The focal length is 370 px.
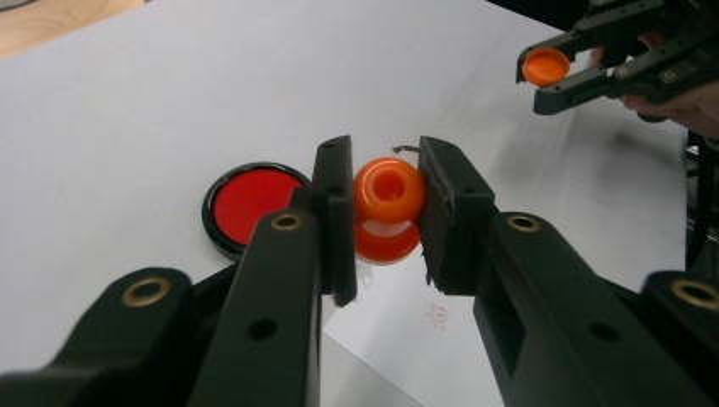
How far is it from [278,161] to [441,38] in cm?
24.0

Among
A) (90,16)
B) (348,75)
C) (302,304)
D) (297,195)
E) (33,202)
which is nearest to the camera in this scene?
(302,304)

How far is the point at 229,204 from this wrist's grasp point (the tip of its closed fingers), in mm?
135

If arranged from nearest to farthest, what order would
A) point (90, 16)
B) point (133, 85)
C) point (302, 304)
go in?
point (302, 304) → point (133, 85) → point (90, 16)

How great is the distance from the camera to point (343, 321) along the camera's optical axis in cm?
19.7

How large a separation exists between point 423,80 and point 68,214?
28.4cm

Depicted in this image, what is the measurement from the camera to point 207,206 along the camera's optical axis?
211mm

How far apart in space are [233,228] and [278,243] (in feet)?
0.50

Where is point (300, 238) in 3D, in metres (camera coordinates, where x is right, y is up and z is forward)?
(-0.011, -0.006, 0.068)

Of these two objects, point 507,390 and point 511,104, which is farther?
point 511,104

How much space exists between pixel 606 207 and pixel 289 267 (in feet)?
0.96

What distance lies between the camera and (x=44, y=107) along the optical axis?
0.25 meters

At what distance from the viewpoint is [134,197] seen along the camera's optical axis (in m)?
0.22

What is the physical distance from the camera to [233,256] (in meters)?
0.20

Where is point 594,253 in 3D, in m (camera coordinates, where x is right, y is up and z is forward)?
(0.160, -0.034, 0.249)

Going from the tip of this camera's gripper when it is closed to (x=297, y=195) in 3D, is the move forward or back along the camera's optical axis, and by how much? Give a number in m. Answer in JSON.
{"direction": "back", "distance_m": 0.018}

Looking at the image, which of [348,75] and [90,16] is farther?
[90,16]

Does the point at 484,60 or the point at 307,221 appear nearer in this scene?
the point at 307,221

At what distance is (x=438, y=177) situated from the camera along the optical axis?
88mm

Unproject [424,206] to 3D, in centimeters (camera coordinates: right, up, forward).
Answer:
(1.7, -0.1, 9.8)

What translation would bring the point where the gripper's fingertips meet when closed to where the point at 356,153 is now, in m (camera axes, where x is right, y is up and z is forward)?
(-0.007, 0.032, 0.163)

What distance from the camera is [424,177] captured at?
0.326ft

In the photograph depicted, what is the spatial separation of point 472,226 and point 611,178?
0.28 meters

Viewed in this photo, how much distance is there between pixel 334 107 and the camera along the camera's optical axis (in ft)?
0.97

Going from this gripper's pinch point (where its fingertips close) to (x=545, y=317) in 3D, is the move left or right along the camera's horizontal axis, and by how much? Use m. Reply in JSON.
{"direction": "right", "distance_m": 0.022}

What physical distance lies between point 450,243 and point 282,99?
246mm

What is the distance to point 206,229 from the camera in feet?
0.67
